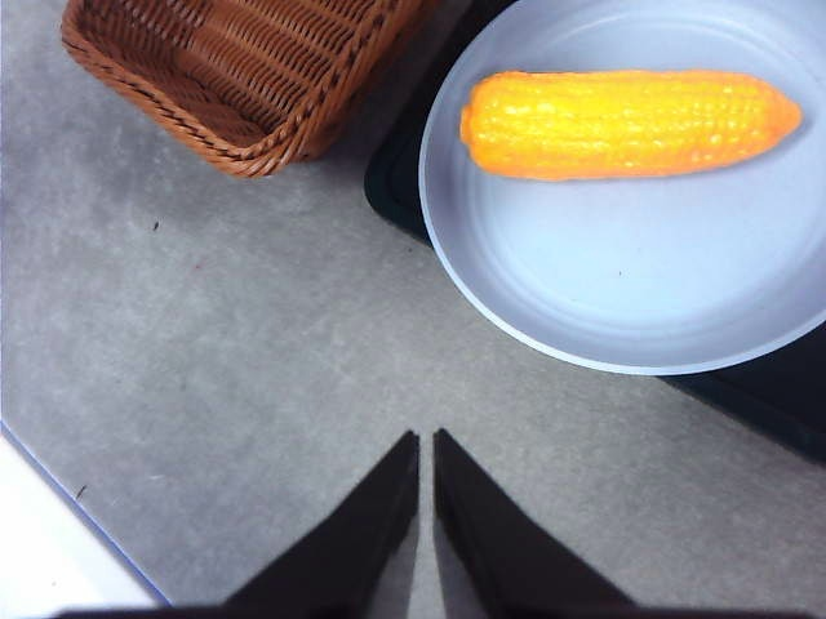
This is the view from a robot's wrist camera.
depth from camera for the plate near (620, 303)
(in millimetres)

Approximately 267 millimetres.

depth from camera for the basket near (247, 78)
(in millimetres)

Approximately 355 millimetres.

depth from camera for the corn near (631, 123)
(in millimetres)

Approximately 249 millimetres.

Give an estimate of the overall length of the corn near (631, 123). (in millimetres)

Approximately 145 millimetres.

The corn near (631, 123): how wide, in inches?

Approximately 1.8 inches.

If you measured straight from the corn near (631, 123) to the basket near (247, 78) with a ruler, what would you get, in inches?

Approximately 9.1 inches.

